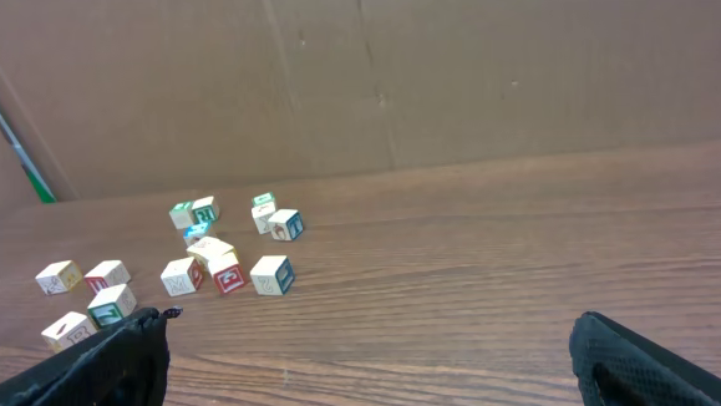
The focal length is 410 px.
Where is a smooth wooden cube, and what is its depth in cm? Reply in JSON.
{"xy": [181, 277], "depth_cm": 44.9}
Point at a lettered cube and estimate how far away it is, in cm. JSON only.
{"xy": [112, 304], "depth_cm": 42.6}
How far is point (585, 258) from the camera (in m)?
0.374
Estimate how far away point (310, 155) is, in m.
0.688
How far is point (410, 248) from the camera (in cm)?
44.9
